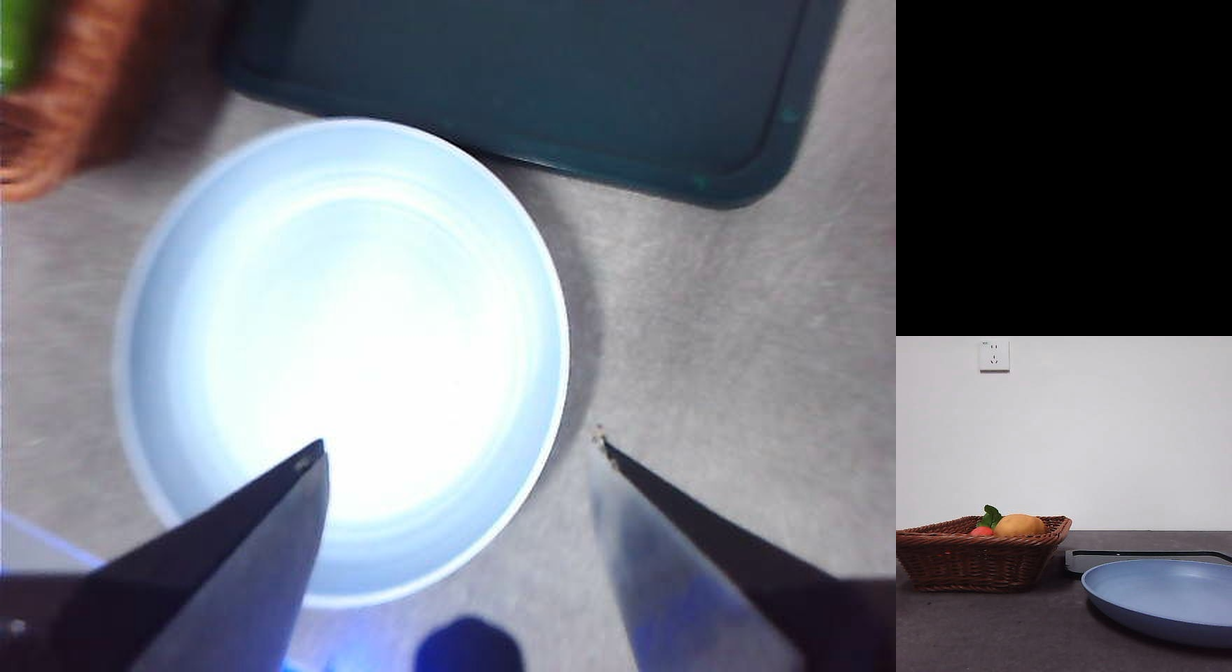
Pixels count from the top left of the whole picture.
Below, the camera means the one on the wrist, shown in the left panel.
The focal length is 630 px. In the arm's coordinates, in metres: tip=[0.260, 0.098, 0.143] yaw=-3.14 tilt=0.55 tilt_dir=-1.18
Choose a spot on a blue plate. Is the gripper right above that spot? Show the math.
Blue plate: pixel (343, 352)
Where the gripper would land: (525, 440)
Gap right in the picture ≈ -0.082 m
Gap up in the picture ≈ 0.037 m
Picture right, in the arm's axes = (cos(yaw), sin(yaw)) = (cos(-3.14), sin(-3.14)) = (-1.000, -0.002)
Picture up, in the arm's axes = (-sin(yaw), cos(yaw)) = (0.002, -1.000)
Move = gap right * picture right + gap up * picture up = -0.082 * (-1.000, -0.002) + 0.037 * (0.002, -1.000) = (0.082, -0.037) m
Target = tip + move = (0.260, 0.098) + (0.082, -0.037) = (0.342, 0.061) m
Distance to move = sqrt(0.082^2 + (-0.037)^2) = 0.090 m
Lined up (within 0.02 m)? 0.090 >= 0.02, so no
